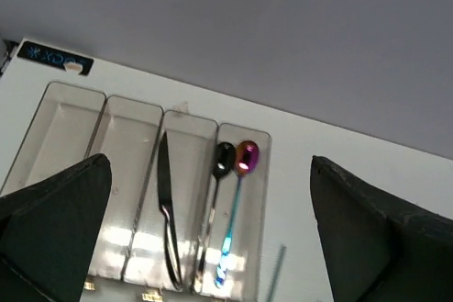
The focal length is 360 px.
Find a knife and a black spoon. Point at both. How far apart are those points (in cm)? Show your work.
Knife: pixel (164, 173), depth ≈ 51.9 cm
Black spoon: pixel (225, 155), depth ≈ 53.1 cm
Offset in the image plane ≈ 9.1 cm
Depth offset = 53.1 - 51.9 = 1.2 cm
Total distance = sqrt(offset in the image plane^2 + depth offset^2) = sqrt(9.1^2 + 1.2^2) = 9.2 cm
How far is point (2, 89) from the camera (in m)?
0.520
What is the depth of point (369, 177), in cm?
59.7
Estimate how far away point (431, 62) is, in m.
0.459
